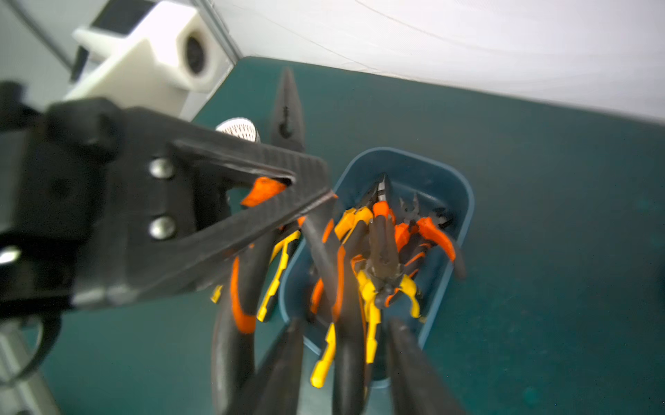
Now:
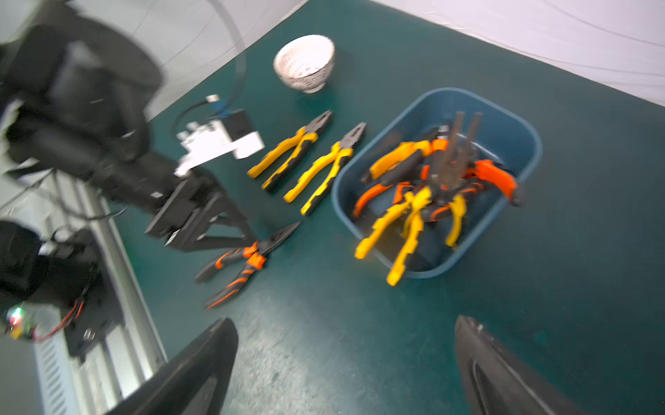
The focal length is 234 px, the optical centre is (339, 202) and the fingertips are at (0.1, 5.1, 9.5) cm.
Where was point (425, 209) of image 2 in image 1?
[376, 299]
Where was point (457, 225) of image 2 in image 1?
[414, 302]
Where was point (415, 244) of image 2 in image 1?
[375, 345]
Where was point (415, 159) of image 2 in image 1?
[359, 231]
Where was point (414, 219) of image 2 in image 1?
[370, 309]
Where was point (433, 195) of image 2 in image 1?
[377, 288]
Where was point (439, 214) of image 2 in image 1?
[392, 299]
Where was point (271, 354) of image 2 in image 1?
out of view
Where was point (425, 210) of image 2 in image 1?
[377, 299]
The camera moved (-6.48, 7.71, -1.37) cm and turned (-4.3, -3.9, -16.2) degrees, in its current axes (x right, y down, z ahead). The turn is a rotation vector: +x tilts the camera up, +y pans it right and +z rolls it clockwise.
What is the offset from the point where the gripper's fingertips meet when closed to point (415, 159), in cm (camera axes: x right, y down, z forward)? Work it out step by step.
Match in image 1: (359, 231)
Lens distortion: small
With the camera's turn undone = (359, 231) rotated by (4.3, 3.9, 16.2) degrees = (368, 220)
Disparity in y = 220 - 159 = 61 px
Pixels from centre = 220 - 202 = 18 px
Depth = (focal length * move down - pixels from centre * move ahead) / disparity = (234 * 7.71 - 18 * (-1.37)) / 61 = (1804.14 - (-24.66)) / 61 = 1828.8 / 61 = 30.0 cm
Right of the camera ≈ 9.7 cm
Down from the camera ≈ -5.1 cm
From the fingertips = (right, down, depth) - fingertips = (9.7, -5.1, 30.0) - (0.1, 5.1, 9.5) = (9.6, -10.2, 20.5) cm
If I closed now, would that point be between the fingertips? no
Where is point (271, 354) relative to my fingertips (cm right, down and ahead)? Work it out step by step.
Match in image 1: out of view, so can't triangulate
Depth ≈ 28.7 cm
Right of the camera ≈ -8.5 cm
Down from the camera ≈ 17.6 cm
From the fingertips = (right, down, depth) - fingertips = (-8.5, 17.6, 28.7) - (0.1, 5.1, 9.5) = (-8.6, 12.5, 19.2) cm
If I closed now, would that point be between the fingertips? no
